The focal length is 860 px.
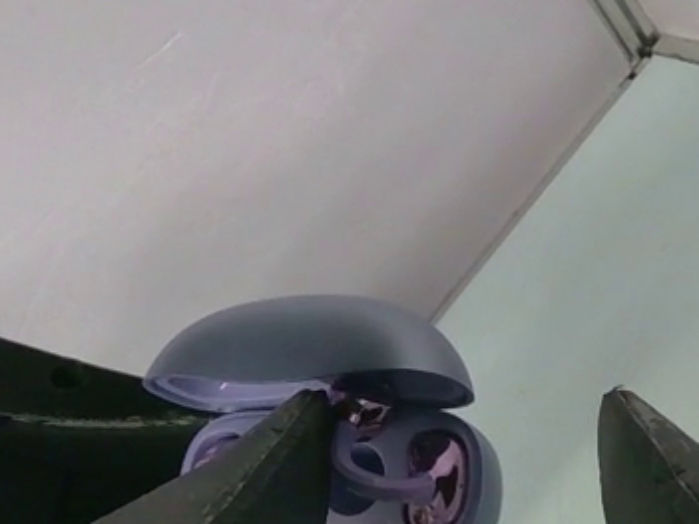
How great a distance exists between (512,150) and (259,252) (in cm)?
27.9

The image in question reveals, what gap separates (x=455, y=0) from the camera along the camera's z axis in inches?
30.78

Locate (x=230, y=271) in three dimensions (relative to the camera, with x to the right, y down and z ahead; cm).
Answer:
(-10.4, 1.0, 78.9)

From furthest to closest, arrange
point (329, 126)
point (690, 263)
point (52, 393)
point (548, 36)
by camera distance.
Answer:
point (548, 36)
point (329, 126)
point (690, 263)
point (52, 393)

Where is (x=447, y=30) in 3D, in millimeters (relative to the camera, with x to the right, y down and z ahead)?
(91, -210, 789)

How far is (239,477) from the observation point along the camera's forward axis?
0.335 feet

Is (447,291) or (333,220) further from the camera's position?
(447,291)

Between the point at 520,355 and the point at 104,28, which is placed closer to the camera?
the point at 104,28

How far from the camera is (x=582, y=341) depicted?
68.3cm

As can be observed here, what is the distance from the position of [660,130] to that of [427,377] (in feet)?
2.24

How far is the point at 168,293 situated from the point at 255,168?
0.13 m

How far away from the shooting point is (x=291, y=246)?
0.81 metres

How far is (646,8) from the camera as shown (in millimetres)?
822

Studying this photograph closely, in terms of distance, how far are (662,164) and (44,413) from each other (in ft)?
2.10

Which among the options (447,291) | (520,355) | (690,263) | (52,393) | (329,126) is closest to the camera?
(52,393)

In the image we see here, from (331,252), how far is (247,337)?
0.67 meters

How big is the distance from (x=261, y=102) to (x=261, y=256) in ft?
0.45

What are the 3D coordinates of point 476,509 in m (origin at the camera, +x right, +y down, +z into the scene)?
(0.022, 0.042, 0.144)

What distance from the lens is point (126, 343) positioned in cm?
77.1

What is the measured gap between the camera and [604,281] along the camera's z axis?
2.295 ft

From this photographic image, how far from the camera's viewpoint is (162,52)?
0.70 metres

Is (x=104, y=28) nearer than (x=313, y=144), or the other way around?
(x=104, y=28)

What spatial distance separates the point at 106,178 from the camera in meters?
0.71
